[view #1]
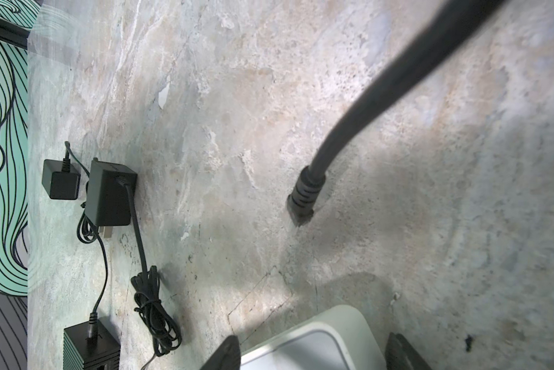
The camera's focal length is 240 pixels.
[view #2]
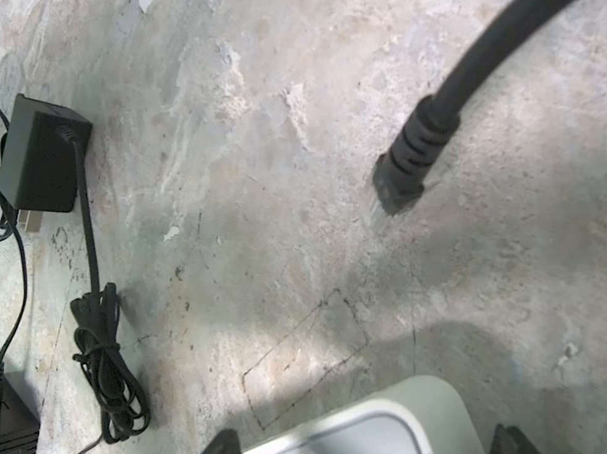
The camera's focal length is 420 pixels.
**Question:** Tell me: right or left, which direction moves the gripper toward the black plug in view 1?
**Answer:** left

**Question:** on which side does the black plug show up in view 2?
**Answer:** right

